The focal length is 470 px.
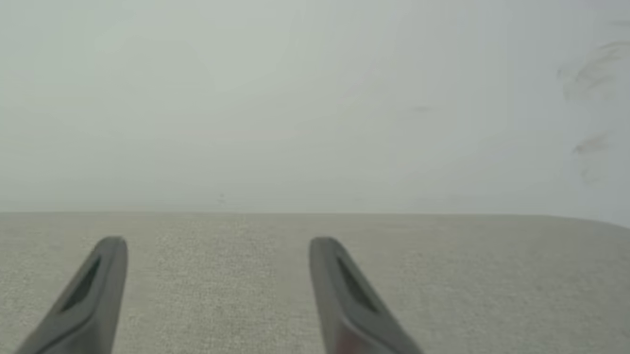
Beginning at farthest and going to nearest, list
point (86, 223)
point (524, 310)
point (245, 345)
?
point (86, 223), point (524, 310), point (245, 345)

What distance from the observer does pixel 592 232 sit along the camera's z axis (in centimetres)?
51.4

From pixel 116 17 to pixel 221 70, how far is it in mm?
154

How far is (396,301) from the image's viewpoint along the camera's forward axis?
1.217ft

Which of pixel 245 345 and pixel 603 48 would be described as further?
pixel 603 48

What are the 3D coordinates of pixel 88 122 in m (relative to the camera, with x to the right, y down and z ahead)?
(-0.329, -0.084, 0.641)

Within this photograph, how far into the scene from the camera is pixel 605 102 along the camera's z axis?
2.124ft

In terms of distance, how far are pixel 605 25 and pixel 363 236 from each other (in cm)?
38.5

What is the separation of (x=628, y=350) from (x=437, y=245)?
0.159 metres

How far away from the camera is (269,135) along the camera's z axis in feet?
2.159

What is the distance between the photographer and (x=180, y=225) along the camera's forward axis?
487 mm

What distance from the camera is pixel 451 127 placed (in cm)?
66.0

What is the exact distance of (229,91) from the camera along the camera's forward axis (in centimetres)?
63.2

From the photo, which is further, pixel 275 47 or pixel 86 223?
pixel 275 47

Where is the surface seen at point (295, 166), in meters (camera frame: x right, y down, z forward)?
(-0.029, -0.015, 0.677)

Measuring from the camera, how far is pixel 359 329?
8.0 cm

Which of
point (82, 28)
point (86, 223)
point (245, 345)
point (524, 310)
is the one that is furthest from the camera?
point (82, 28)

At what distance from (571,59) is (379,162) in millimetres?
246

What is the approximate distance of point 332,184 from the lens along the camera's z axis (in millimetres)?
689

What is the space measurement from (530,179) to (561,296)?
0.322 m

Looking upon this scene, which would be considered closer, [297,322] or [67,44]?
[297,322]

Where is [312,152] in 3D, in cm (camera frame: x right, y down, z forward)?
(-0.5, -3.4, 66.8)

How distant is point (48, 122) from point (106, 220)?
253 millimetres
